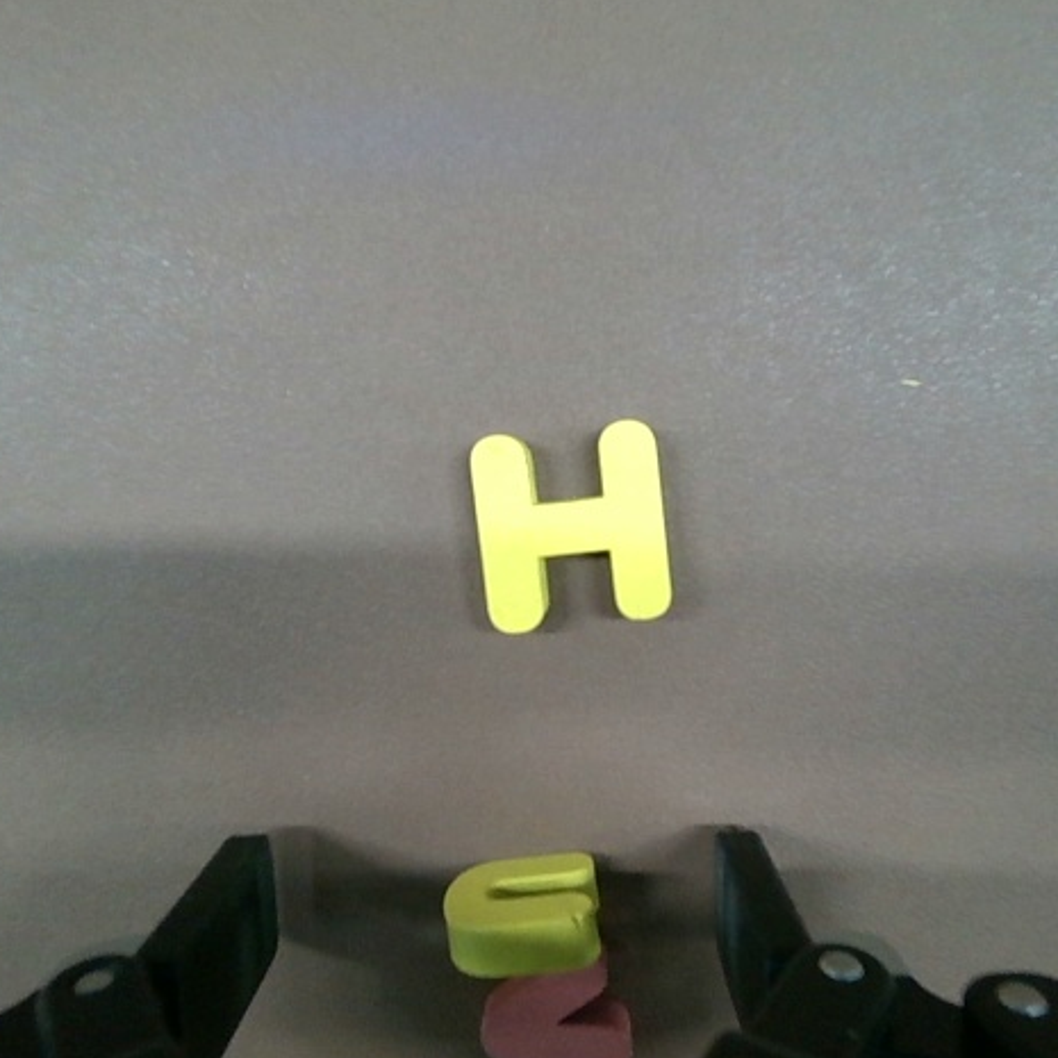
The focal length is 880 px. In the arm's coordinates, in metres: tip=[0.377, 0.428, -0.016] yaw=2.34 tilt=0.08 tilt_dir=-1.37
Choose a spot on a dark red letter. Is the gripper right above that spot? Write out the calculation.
Dark red letter: pixel (563, 1025)
Going straight down, the gripper lands at: (495, 856)
Offset right in the picture ≈ 0.014 m
Offset up in the picture ≈ -0.020 m
Picture right, in the arm's axes = (cos(yaw), sin(yaw)) = (cos(2.34), sin(2.34)) = (-0.696, 0.718)
Picture up, in the arm's axes = (-sin(yaw), cos(yaw)) = (-0.718, -0.696)
Move = offset right * picture right + offset up * picture up = 0.014 * (-0.696, 0.718) + (-0.020) * (-0.718, -0.696) = (0.005, 0.024) m
New position = tip + move = (0.377, 0.428) + (0.005, 0.024) = (0.382, 0.452) m
Distance to move = sqrt(0.005^2 + 0.024^2) = 0.025 m
Lined up (within 0.02 m)? 0.025 >= 0.02, so no
